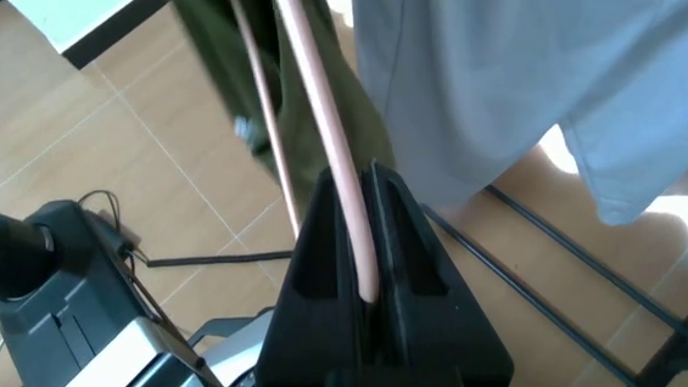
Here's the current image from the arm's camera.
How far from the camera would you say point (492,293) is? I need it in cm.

92.4 cm.

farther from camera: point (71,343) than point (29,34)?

No.

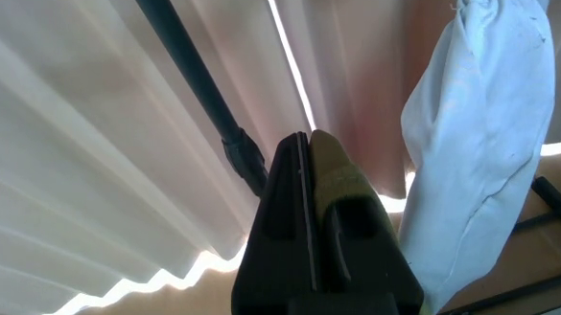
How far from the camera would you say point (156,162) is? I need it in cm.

71.5 cm.

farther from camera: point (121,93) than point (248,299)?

Yes.

